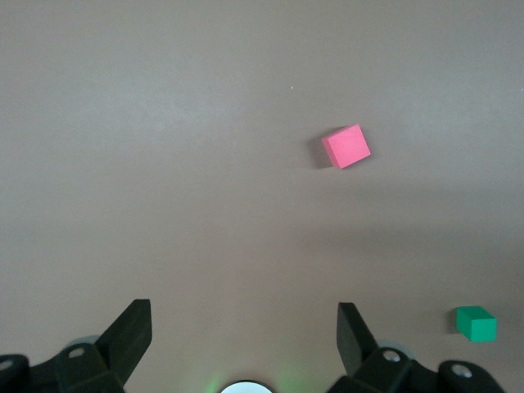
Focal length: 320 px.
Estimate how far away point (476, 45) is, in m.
0.587
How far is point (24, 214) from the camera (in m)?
0.646
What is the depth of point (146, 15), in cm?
57.9
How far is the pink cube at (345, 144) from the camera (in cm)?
56.7
